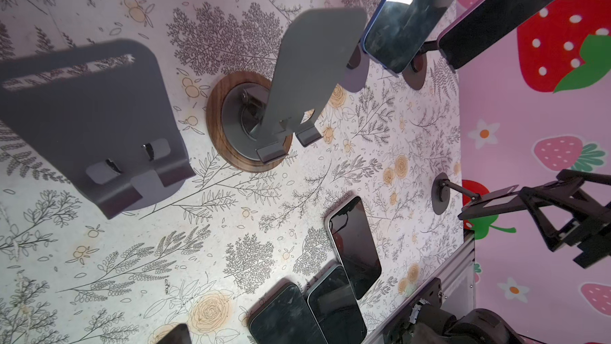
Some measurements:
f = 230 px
tip-to-bare grey phone stand at column 245, row 98 offset	51mm left, then 76mm up, then 173mm forward.
